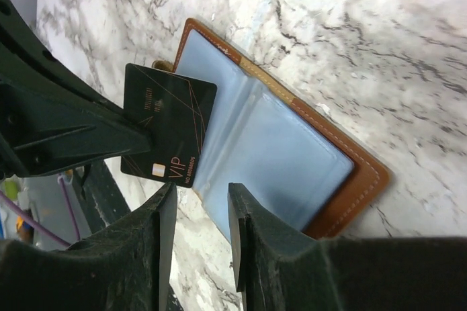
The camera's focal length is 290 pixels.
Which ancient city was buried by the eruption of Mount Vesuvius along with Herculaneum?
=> Pompeii
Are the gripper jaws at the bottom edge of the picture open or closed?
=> Partly open
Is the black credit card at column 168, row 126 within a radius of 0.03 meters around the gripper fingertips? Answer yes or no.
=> No
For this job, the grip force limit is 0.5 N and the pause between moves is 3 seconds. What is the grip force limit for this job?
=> The grip force limit is 0.5 N.
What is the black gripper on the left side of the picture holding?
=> It is holding a black card with VIP printed on it.
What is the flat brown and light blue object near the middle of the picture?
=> An open wallet or card holder
